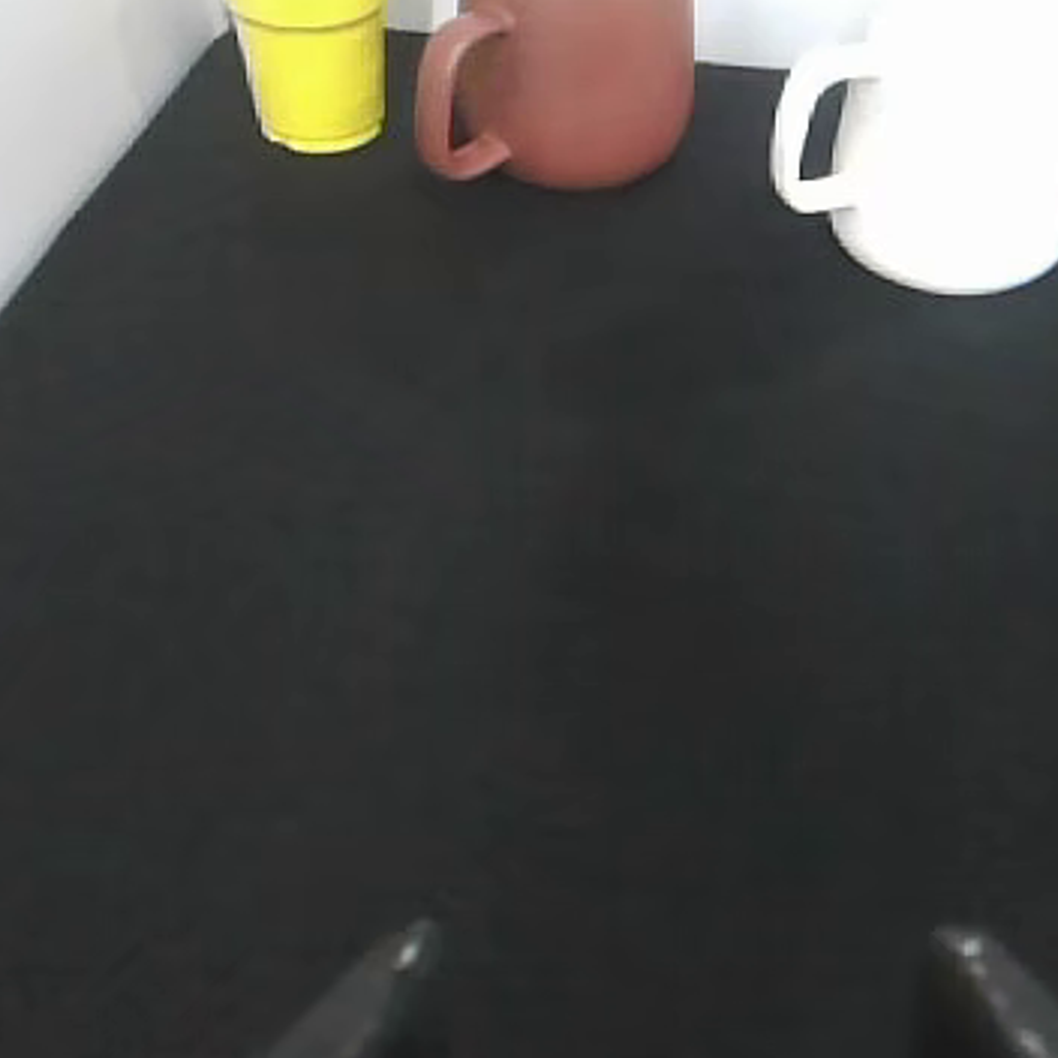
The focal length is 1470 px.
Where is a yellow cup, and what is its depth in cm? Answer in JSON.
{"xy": [311, 58], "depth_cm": 54.7}
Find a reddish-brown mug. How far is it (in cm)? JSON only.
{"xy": [572, 76], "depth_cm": 53.3}
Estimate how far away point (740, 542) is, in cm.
42.5
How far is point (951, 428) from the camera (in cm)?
46.5
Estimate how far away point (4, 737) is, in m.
0.364
